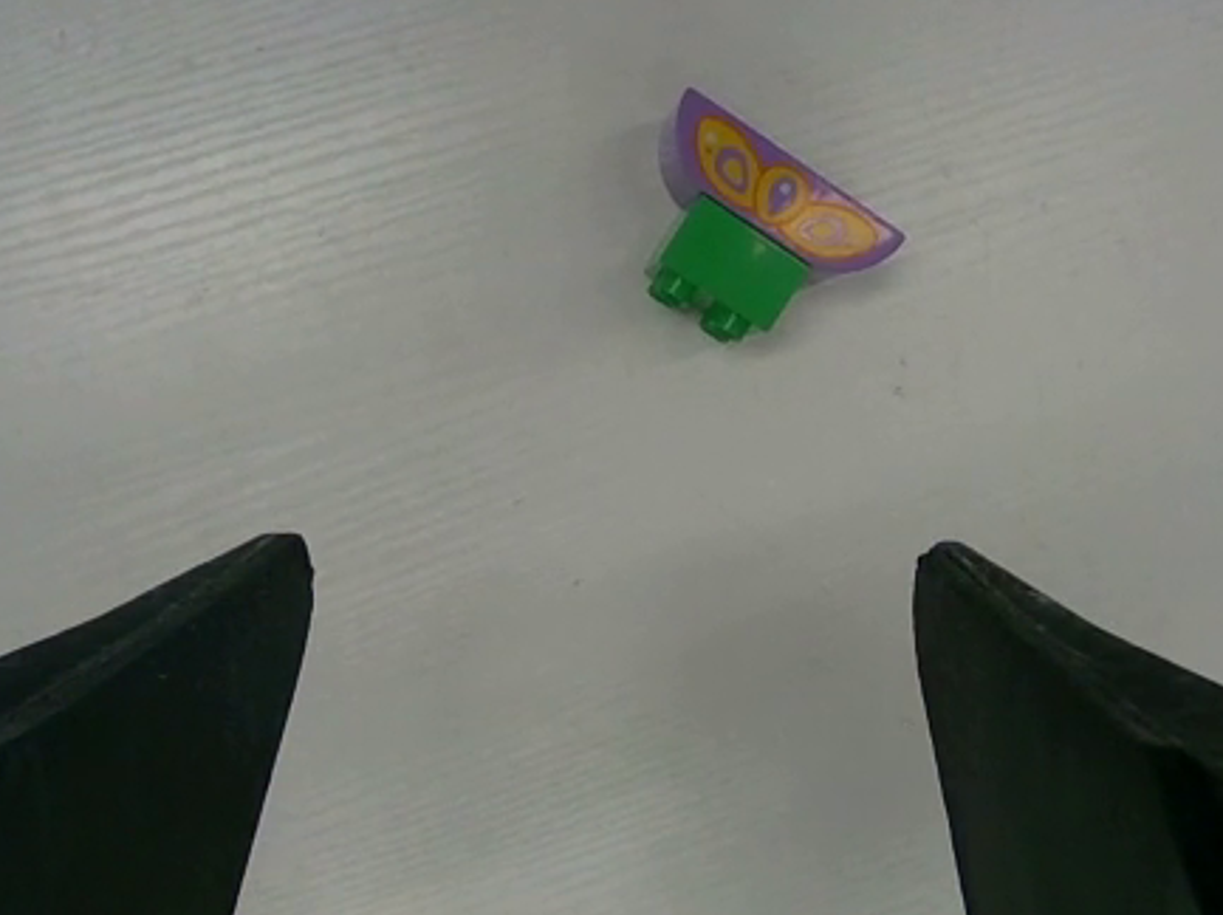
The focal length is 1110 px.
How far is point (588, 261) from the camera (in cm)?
28.6
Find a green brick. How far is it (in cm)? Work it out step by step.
Pixel: (724, 269)
Opposite edges: (669, 240), (782, 315)
Apparent span = sqrt((782 - 669)^2 + (315 - 240)^2) = 136 px
Actual span: about 3.2 cm
Distance = focal length * actual span / apparent span = 1110 * 3.2 / 136 = 26.1 cm
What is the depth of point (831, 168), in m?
0.292
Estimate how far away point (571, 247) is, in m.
0.286
